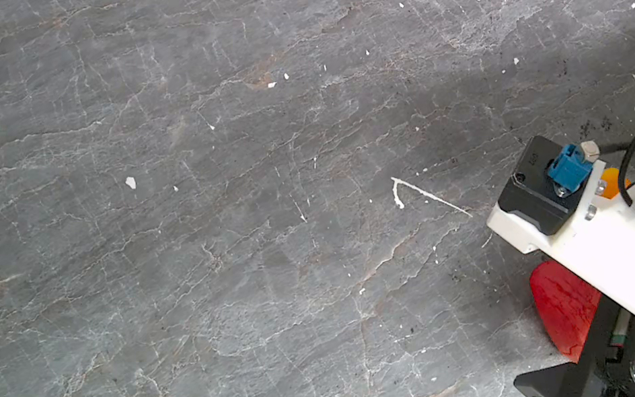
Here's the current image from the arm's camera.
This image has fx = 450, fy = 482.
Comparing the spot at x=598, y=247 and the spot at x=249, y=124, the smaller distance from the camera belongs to the spot at x=598, y=247.
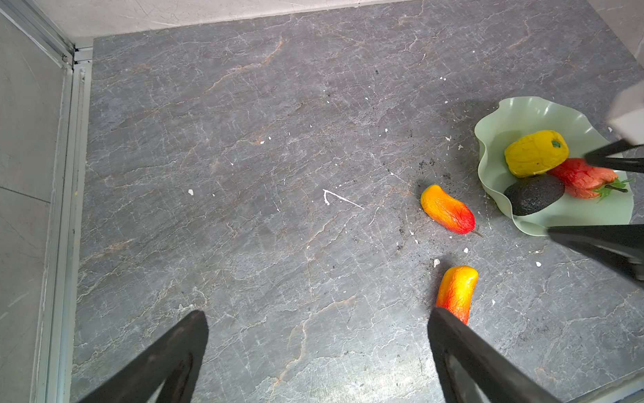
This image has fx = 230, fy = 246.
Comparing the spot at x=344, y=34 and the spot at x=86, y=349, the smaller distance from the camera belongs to the spot at x=86, y=349.
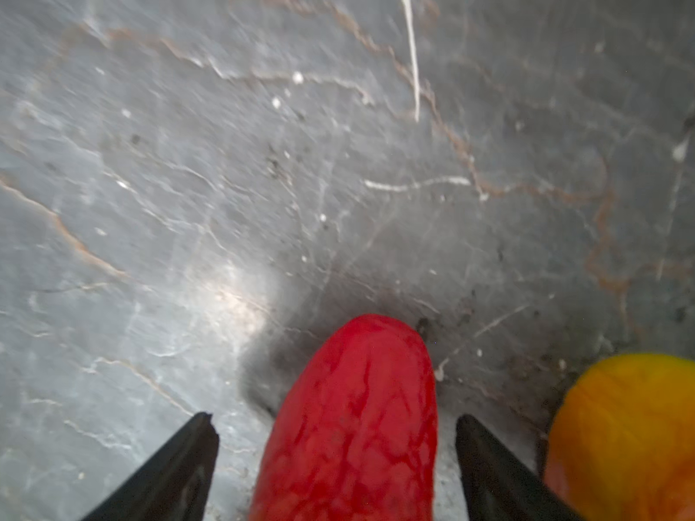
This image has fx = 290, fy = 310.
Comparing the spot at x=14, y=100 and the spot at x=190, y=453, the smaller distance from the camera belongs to the spot at x=190, y=453.
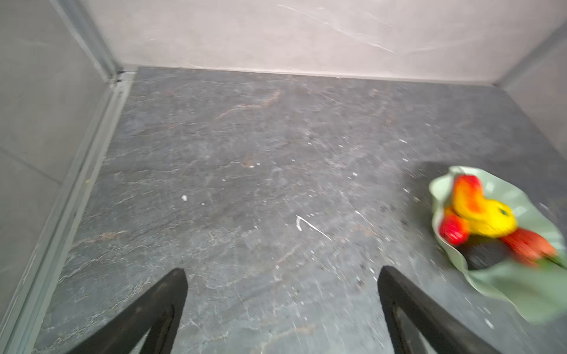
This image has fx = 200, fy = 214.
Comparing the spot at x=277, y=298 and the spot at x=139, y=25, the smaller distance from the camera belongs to the spot at x=277, y=298.
